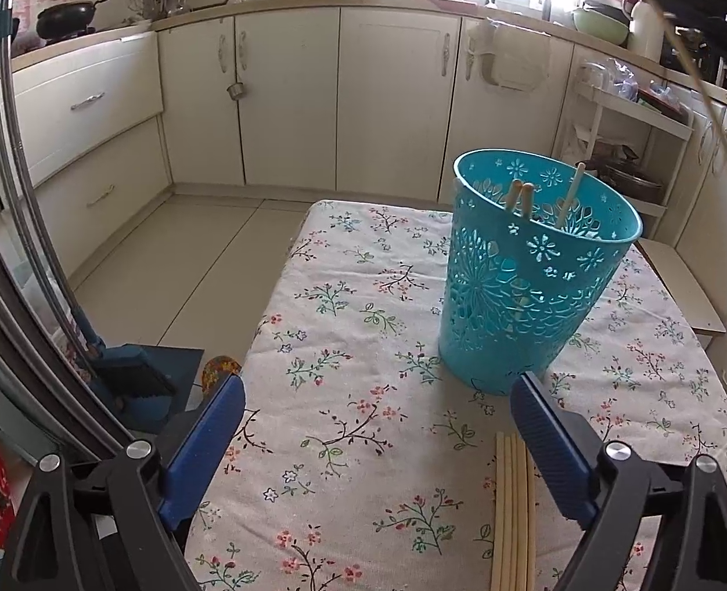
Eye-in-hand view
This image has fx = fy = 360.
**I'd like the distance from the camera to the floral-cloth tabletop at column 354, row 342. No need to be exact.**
The depth is 12 inches.

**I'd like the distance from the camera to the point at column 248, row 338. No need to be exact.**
The depth is 34 inches.

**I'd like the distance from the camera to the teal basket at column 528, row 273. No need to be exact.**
The depth is 7 inches.

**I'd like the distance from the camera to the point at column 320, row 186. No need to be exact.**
The depth is 50 inches.

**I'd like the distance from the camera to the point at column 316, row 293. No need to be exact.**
The depth is 14 inches.

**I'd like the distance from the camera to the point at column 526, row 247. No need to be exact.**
The depth is 7 inches.

